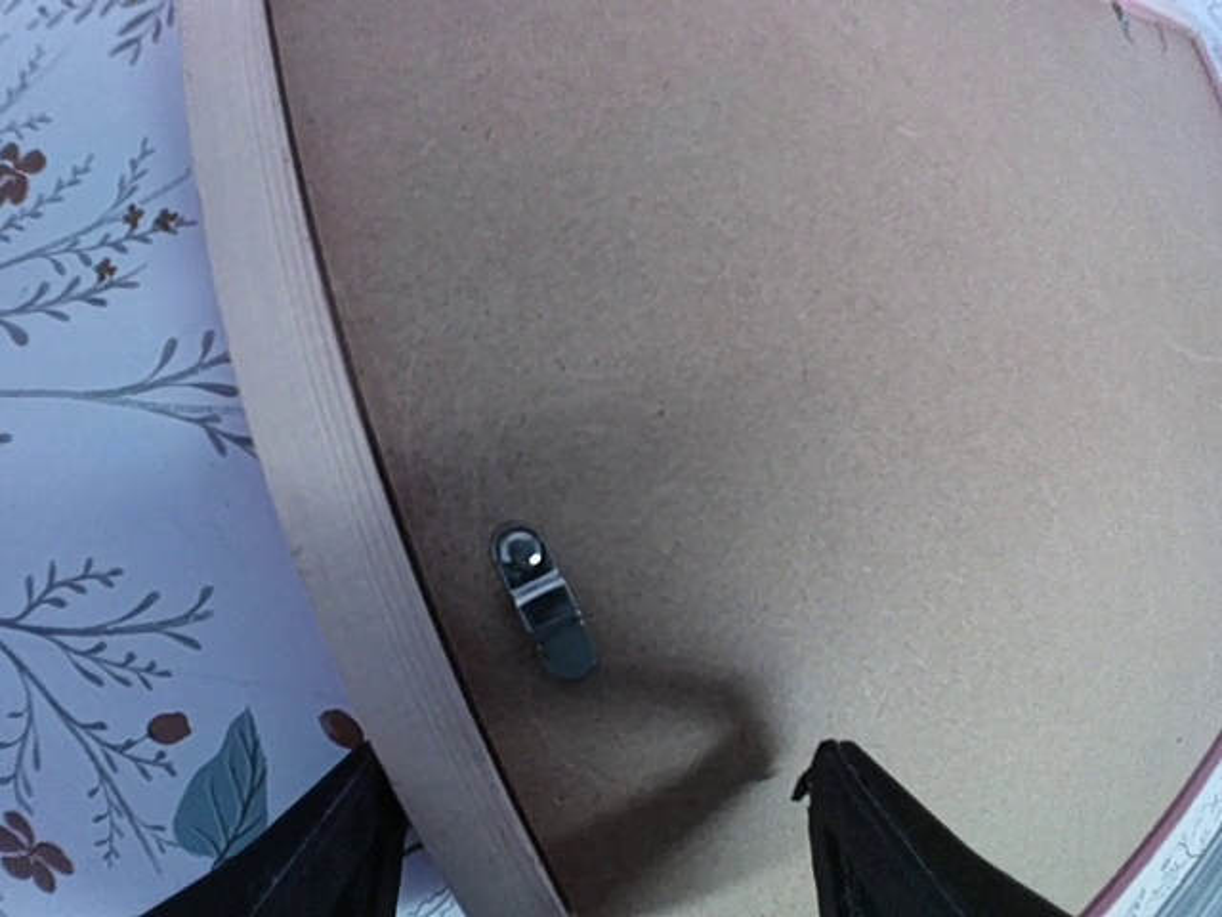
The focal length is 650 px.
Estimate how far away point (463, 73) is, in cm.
10.3
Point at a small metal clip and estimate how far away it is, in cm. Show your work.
Position in the image: (541, 593)
Opposite edges: (506, 525), (582, 677)
Size in the image = √((582 - 506)² + (677 - 525)²) = 170 px
True size ≈ 2.9 cm
Distance from the camera = focal length · true size / size in the image = 650 · 2.9 / 170 = 11.1 cm
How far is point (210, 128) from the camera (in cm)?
8.2
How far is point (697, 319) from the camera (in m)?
0.11
